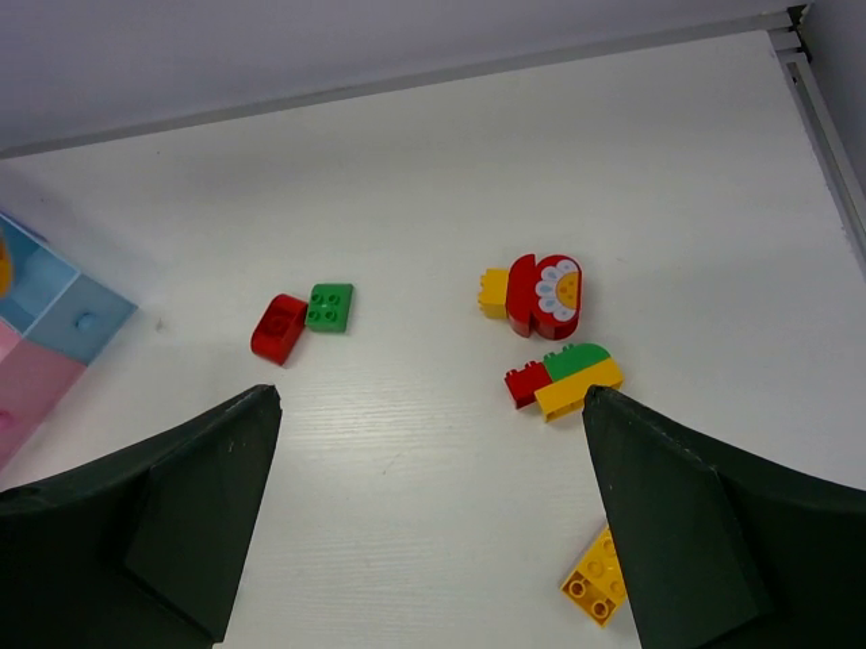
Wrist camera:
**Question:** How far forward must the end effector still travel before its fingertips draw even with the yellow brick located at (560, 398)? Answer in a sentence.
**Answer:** Along where the gripper points, the separation between its tips and the yellow brick located at (560, 398) is 132 mm.

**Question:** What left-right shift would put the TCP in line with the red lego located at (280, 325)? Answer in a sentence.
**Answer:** Measured sideways from the fingers, the position of the red lego located at (280, 325) is 132 mm left.

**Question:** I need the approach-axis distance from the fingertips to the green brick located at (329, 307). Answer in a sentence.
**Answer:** Moving straight along its axis, the tool tip reaches the level of the green brick located at (329, 307) after 237 mm.

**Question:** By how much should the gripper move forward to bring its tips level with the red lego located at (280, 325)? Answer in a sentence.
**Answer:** Counting only the direction the gripper points, the red lego located at (280, 325) is ahead of the jaw tips by 225 mm.

